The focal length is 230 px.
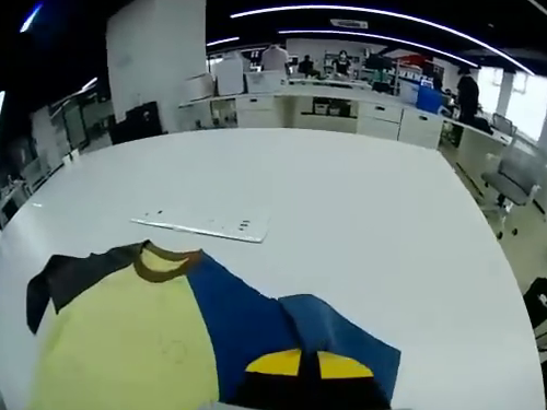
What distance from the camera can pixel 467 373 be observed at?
0.430 ft

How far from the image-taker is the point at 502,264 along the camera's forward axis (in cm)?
24.7

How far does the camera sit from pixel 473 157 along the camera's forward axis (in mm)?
1999

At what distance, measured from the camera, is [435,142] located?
1679mm

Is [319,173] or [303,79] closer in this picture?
[319,173]

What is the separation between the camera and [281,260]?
1.015 ft

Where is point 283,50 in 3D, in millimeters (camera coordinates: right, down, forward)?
(69, -2737, 3394)

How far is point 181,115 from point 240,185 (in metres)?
2.447

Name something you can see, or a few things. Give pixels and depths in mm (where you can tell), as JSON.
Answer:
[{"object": "flat white strip", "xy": [202, 225], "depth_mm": 391}, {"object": "table", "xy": [383, 213], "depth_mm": 383}, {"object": "blue sleeve", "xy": [323, 339]}]

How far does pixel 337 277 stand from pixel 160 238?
0.997 feet

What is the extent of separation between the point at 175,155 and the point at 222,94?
1689 millimetres

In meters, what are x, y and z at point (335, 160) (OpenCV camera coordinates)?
(0.158, -0.121, 0.584)

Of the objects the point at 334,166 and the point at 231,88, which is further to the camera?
the point at 231,88

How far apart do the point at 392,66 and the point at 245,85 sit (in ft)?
12.762

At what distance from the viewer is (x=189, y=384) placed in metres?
0.169

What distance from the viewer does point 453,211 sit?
37.9cm

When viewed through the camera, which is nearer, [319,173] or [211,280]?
[211,280]

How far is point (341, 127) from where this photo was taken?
11.219 ft
